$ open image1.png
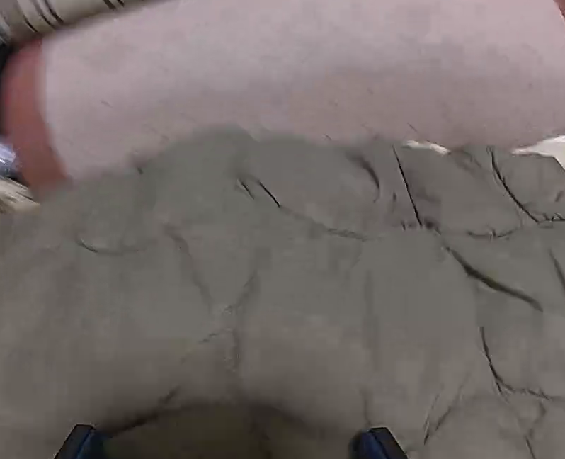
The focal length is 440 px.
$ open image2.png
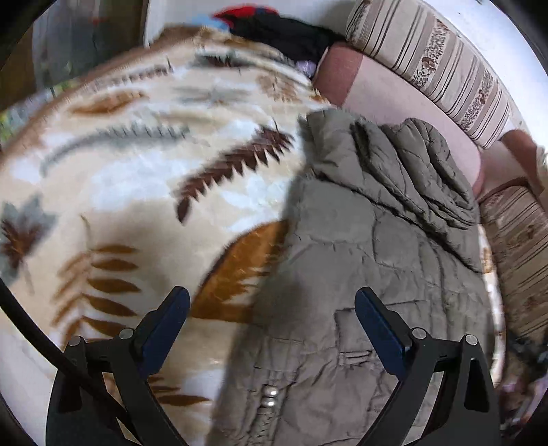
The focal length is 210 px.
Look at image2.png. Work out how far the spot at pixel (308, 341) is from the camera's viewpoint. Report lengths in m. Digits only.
0.144
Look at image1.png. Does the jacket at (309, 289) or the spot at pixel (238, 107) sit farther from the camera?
spot at pixel (238, 107)
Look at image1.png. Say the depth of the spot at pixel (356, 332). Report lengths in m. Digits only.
0.143
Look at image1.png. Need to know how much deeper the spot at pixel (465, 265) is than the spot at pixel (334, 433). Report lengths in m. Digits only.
0.050
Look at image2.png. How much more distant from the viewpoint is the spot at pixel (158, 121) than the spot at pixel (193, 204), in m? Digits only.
0.046
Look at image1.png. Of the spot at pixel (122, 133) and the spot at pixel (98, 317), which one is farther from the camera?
spot at pixel (122, 133)
